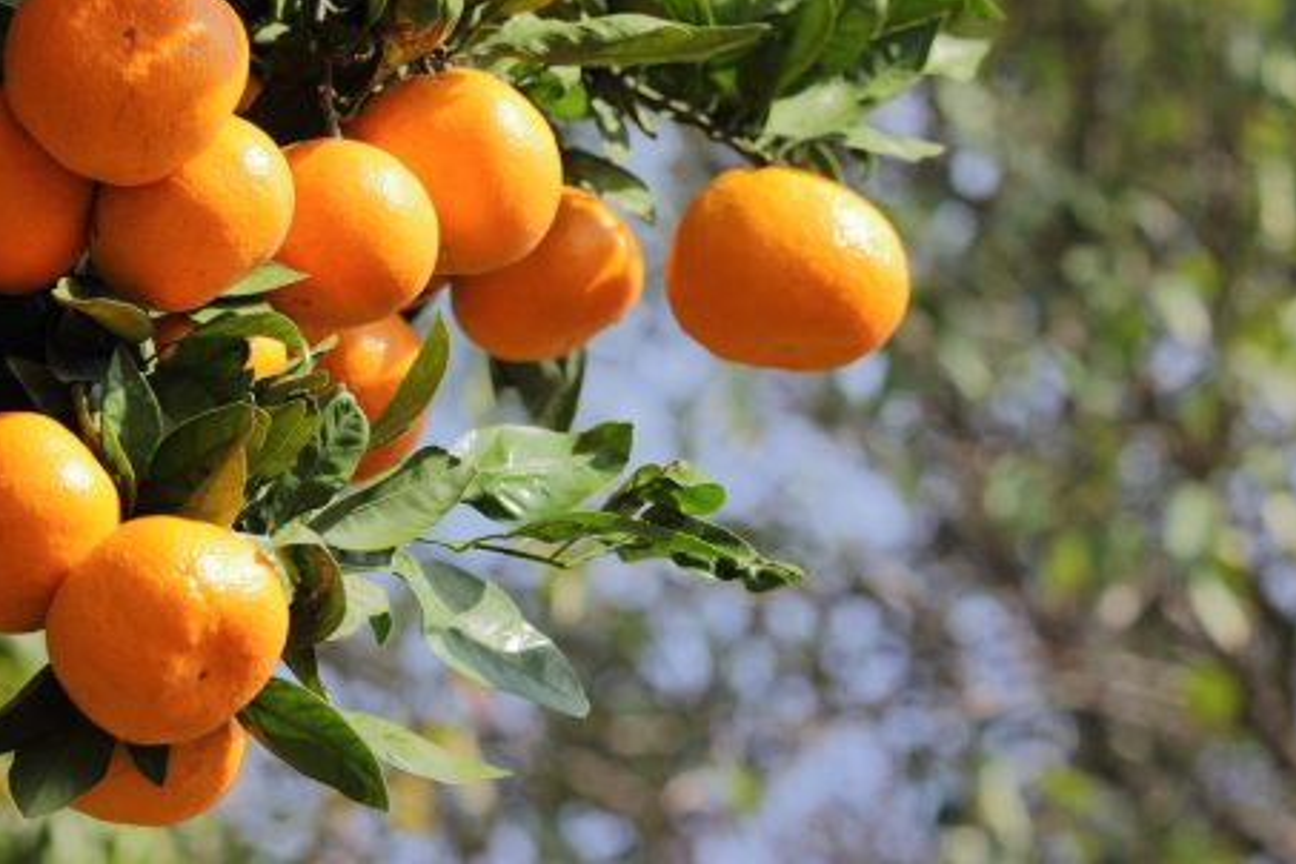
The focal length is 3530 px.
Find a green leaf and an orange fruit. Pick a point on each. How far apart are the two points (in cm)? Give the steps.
Green leaf: at (616, 41), depth ≈ 92.5 cm
Orange fruit: at (785, 270), depth ≈ 98.6 cm
Gap in the image plane ≈ 7.6 cm
Depth gap = 98.6 - 92.5 = 6.1 cm
Straight-line distance = sqrt(gap in the image plane^2 + depth gap^2) = sqrt(7.6^2 + 6.1^2) = 9.7 cm
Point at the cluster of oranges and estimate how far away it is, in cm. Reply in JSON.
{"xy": [173, 247], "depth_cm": 84.1}
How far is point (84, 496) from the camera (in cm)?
83.0
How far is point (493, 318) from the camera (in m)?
0.991
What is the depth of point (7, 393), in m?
0.869
